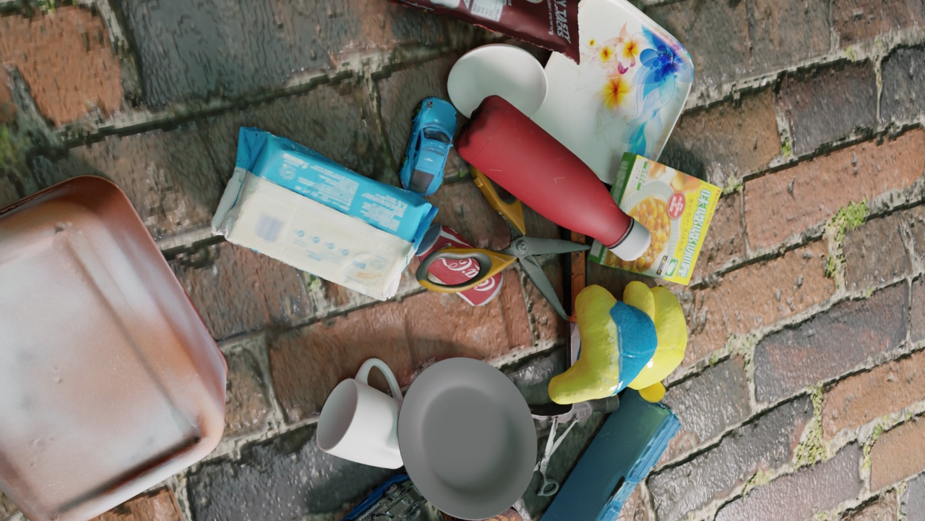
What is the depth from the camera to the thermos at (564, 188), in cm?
70.7
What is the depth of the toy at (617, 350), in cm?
77.7
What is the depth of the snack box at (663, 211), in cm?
80.6
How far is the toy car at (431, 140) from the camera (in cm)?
70.4
